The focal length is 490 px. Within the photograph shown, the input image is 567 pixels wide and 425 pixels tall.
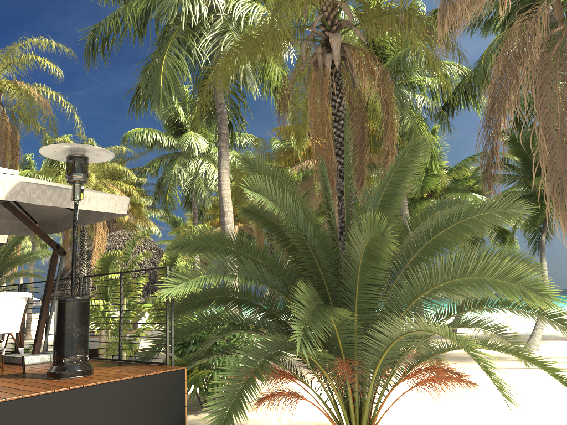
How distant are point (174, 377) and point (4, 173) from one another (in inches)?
124

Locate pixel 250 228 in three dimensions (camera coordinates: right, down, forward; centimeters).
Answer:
(-241, 188, 3584)

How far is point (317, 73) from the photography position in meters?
9.73

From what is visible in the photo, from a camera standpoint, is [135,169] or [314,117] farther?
[135,169]

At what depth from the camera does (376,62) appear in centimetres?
886

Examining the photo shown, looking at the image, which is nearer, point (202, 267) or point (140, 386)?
point (140, 386)

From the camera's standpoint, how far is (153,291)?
73.6 ft

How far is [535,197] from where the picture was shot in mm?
26945

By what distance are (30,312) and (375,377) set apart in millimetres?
42520

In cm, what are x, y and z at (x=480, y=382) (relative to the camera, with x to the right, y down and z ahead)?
(567, 514, 1410)

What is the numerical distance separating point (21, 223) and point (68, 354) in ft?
11.4

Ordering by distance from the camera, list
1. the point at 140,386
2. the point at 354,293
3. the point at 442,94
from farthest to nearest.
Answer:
the point at 442,94 > the point at 354,293 > the point at 140,386

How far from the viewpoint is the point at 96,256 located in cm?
2084

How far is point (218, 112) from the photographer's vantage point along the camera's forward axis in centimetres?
1430

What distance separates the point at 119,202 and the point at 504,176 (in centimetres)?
2547

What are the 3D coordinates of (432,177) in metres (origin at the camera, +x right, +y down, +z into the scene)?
(7.23, -1.25, 23.88)

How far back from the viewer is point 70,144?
4702mm

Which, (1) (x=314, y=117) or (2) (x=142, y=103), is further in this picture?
(2) (x=142, y=103)

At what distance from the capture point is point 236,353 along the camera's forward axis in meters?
6.11

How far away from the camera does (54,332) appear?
14.8 feet

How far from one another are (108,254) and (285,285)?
8.74m

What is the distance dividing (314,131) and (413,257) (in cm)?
330

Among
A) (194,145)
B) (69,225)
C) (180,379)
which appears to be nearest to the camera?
(180,379)
